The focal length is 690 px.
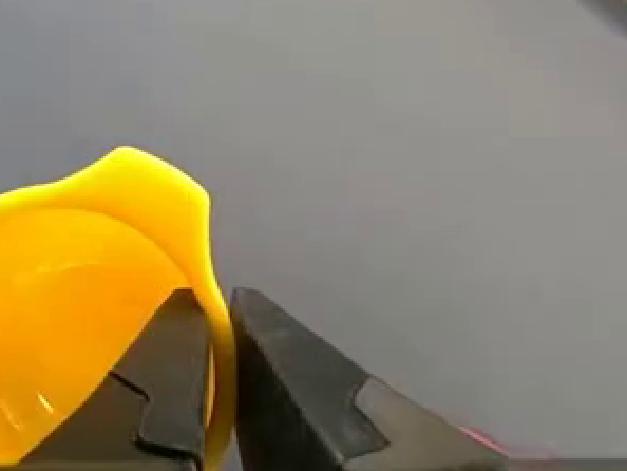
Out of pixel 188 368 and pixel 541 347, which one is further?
pixel 541 347

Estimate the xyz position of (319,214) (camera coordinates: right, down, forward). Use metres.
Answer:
(0.001, -0.008, 0.257)

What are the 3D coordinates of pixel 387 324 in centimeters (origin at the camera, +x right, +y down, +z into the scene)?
(2.4, 3.0, 24.9)

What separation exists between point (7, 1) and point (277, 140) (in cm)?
12.7

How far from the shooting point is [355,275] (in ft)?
0.827

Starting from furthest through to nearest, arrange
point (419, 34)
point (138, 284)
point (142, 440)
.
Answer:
point (419, 34) → point (138, 284) → point (142, 440)

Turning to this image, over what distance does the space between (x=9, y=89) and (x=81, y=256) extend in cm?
16.8

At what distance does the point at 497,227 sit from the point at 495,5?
95mm

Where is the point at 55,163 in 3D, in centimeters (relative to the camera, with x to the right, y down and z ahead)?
(-9.6, -2.7, 24.7)

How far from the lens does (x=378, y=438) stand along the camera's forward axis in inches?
2.63

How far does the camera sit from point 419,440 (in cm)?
6.7

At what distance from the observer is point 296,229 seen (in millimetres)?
254

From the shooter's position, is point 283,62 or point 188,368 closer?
point 188,368

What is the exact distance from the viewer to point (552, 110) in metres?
0.284

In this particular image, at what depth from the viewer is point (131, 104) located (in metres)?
0.259

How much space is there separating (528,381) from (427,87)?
0.370 ft

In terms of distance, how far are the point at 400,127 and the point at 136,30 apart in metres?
0.111

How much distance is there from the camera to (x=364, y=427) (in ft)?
0.224

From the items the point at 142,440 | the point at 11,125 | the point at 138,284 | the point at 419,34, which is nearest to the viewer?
the point at 142,440

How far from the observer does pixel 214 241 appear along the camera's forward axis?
0.248 m

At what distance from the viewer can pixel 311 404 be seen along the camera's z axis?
7.2cm

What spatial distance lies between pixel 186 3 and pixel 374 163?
0.101m
